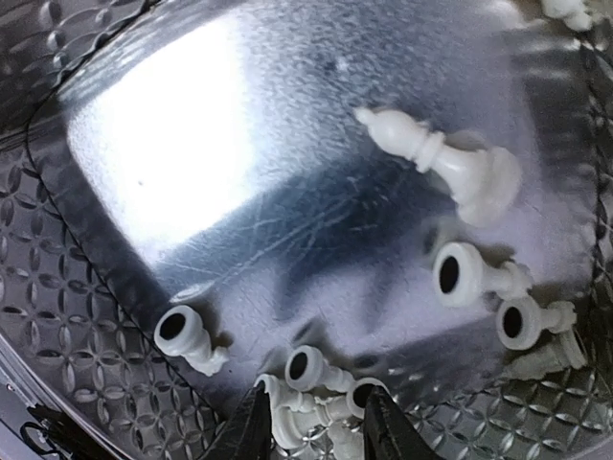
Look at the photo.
the spot at x=588, y=220 observed depth - 7.8 cm.
lens-to-spot at x=222, y=172 distance - 8.3 cm.
depth at the spot at x=207, y=121 - 7.7 cm.
Distance (the spot at x=222, y=172, the spot at x=264, y=39) - 3.6 cm.
